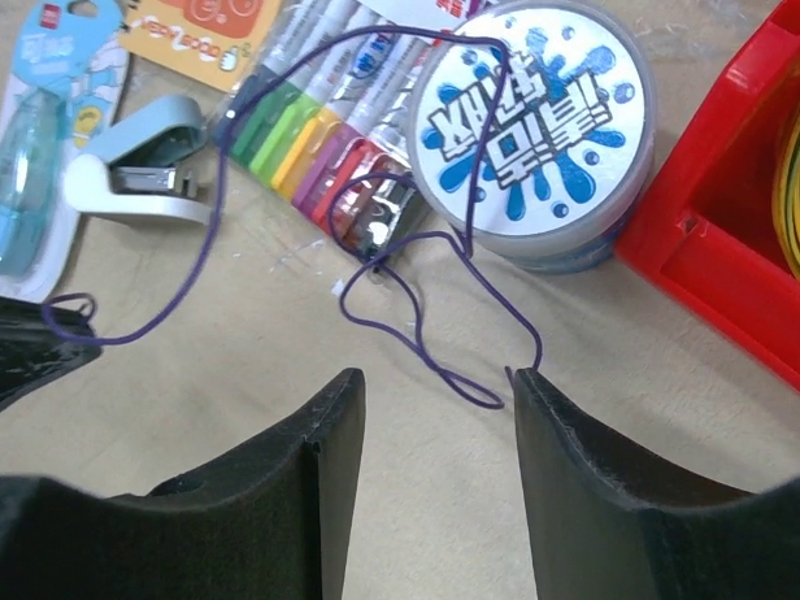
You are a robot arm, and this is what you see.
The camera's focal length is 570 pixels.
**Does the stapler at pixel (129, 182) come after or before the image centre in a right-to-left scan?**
after

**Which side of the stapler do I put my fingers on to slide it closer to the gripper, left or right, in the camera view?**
left

